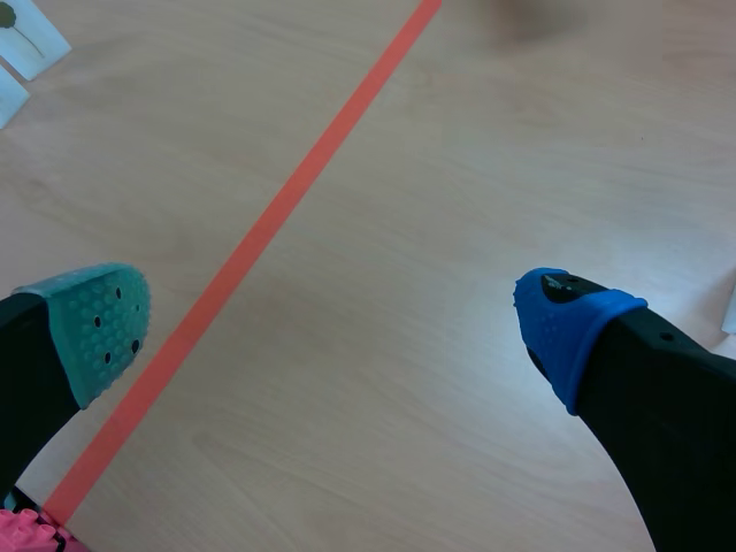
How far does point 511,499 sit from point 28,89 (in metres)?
0.568

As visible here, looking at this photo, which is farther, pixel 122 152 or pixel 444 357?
pixel 122 152

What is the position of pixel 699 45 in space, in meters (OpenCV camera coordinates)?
(0.271, -0.191, 0.370)

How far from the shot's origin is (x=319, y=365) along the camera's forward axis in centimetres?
29.0

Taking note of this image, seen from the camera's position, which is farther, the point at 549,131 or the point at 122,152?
the point at 122,152

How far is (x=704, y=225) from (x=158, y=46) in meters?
0.514

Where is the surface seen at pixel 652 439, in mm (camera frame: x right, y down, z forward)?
(46, 27, 73)

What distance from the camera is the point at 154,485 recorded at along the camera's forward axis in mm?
269

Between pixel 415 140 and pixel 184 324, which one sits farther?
pixel 415 140

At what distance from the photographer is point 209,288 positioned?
12.80 inches

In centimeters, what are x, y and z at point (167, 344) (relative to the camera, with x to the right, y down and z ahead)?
(-14.4, 4.9, 30.9)

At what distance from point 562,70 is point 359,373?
30.4cm

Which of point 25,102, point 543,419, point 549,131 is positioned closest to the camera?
point 543,419

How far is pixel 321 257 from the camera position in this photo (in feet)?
1.067

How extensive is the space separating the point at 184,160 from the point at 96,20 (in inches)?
10.16

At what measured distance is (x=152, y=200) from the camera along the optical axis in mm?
368

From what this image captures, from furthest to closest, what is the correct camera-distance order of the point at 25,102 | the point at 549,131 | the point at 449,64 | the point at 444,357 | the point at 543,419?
the point at 25,102
the point at 449,64
the point at 549,131
the point at 444,357
the point at 543,419

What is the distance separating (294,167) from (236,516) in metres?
0.252

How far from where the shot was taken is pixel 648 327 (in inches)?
3.07

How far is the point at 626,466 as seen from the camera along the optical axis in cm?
8.0

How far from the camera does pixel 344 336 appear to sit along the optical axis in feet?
0.973

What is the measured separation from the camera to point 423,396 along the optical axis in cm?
27.3

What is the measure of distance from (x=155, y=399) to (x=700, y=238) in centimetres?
37.7
